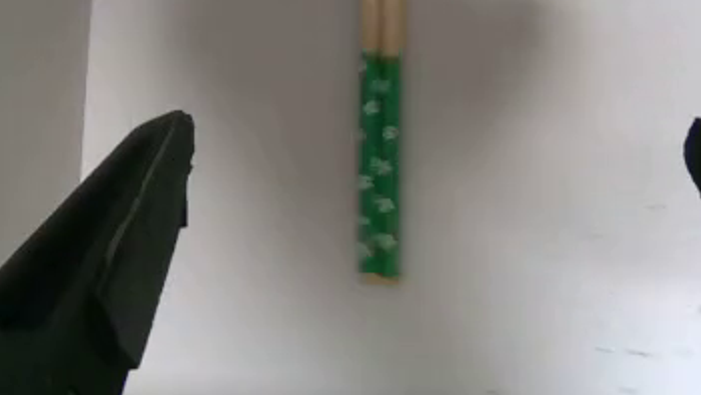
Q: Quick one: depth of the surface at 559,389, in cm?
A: 23.4 cm
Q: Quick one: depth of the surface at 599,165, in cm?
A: 22.5 cm
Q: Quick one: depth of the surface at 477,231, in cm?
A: 23.1 cm
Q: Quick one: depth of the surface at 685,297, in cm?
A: 22.7 cm
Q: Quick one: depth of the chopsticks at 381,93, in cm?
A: 22.2 cm
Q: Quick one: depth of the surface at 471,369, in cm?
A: 23.6 cm
